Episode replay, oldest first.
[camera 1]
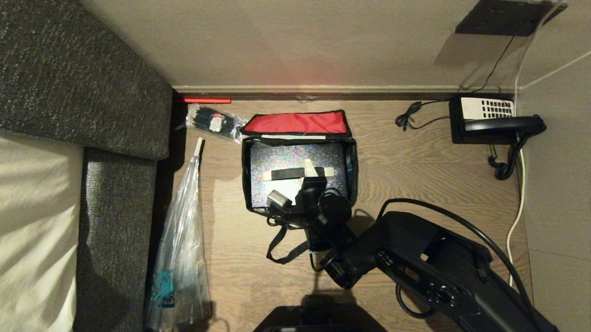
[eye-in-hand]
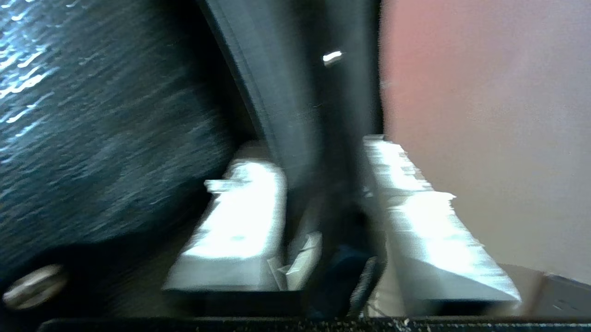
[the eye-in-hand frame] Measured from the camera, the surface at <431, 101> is 15 inches away.
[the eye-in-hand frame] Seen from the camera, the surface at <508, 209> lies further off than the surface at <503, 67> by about 3 inches.
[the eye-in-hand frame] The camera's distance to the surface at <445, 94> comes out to 15 inches.
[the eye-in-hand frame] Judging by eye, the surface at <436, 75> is 14 inches from the camera.
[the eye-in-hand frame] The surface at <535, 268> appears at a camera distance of 17 inches.
